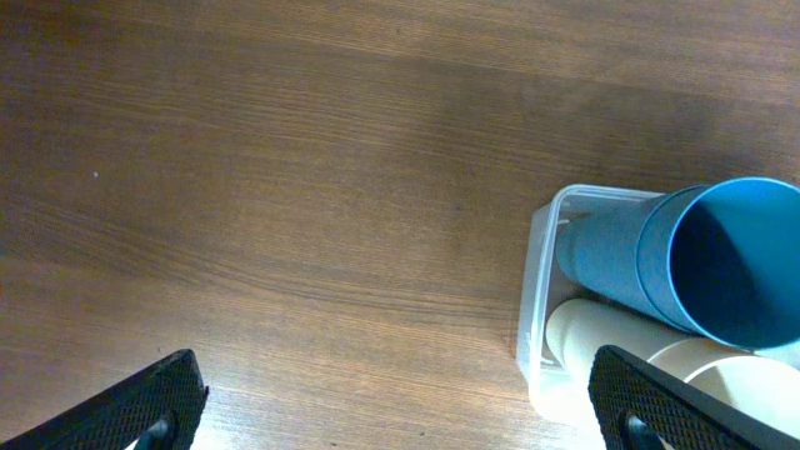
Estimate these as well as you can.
The blue cup near (709, 274) sideways from the fingers: how far, in centimeters? Format: JSON Positive means right. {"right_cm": 20.3}
How far is it, along the gripper's heading, from the fingertips to the blue cup near (709, 274), in centimeters? Format: JSON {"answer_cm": 15.3}
